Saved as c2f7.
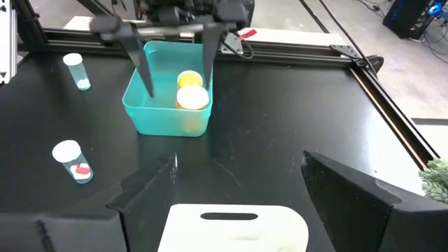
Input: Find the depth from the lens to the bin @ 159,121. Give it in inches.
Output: 12.9 in
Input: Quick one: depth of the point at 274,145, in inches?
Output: 14.4 in
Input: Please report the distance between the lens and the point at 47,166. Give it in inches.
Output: 12.0 in
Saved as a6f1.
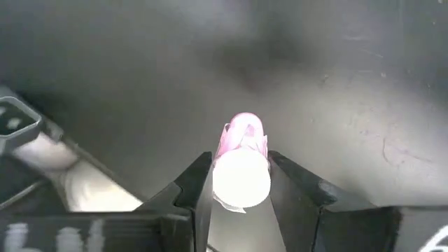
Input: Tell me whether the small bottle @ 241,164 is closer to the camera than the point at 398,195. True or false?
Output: True
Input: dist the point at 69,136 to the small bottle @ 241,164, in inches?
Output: 10.2 in
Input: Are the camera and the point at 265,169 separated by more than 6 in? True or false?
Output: False
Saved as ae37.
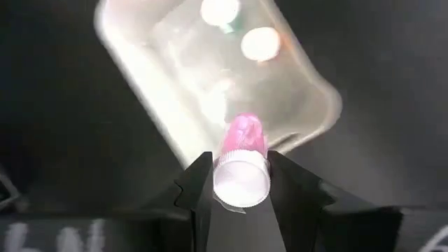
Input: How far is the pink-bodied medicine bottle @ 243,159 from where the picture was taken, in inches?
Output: 3.7 in
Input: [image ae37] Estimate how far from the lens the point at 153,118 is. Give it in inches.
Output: 11.7 in
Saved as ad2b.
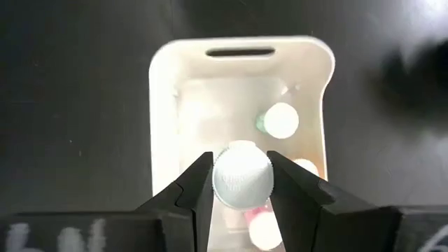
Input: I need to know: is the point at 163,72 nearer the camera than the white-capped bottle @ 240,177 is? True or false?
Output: False
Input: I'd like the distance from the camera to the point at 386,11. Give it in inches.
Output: 10.1 in
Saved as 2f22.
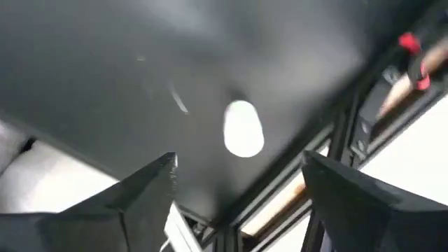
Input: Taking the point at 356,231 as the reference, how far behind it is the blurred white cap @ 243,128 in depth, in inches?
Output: 5.5 in
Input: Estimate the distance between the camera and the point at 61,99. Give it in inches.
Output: 10.6 in
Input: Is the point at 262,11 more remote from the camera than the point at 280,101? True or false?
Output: False
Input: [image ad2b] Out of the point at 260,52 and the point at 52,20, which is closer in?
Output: The point at 260,52
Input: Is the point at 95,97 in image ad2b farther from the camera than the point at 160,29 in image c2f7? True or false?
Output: False
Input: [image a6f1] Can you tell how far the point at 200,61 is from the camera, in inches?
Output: 8.1 in
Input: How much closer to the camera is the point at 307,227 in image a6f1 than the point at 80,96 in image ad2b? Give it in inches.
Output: 6.6 in
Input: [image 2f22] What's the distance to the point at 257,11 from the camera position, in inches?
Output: 8.4 in
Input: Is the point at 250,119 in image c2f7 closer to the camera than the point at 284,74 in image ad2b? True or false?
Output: False
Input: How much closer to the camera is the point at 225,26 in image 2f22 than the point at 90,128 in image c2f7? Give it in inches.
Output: 5.3 in
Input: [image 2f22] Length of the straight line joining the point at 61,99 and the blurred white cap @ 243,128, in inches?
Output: 8.7 in
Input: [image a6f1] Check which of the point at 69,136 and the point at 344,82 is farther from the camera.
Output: The point at 69,136
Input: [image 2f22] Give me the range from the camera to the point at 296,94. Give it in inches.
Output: 9.6 in
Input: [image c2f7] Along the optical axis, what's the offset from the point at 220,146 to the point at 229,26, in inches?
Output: -2.2 in
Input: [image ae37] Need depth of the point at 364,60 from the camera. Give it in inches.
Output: 9.5 in
